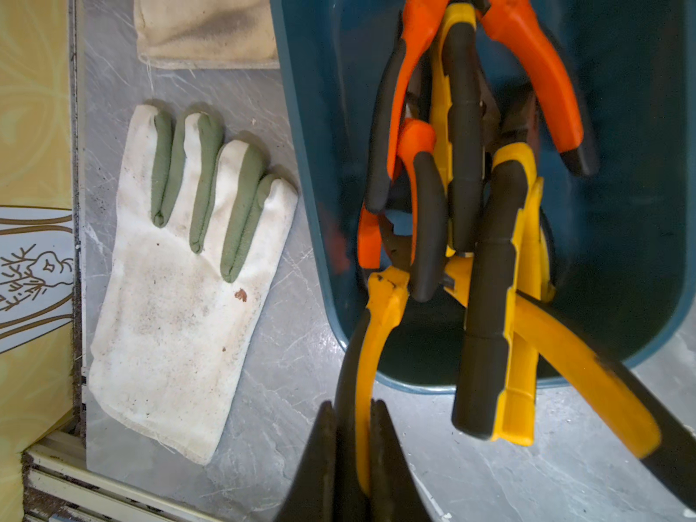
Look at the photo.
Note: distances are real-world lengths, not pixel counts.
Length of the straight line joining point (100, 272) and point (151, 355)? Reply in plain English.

Measured in 3D, the distance from point (100, 272) to point (151, 355) is 8 centimetres.

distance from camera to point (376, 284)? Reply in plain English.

The camera is separated from point (376, 284) by 12 centimetres.

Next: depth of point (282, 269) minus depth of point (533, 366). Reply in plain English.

The distance from the camera to point (282, 269) exceeds that to point (533, 366) by 12 centimetres.

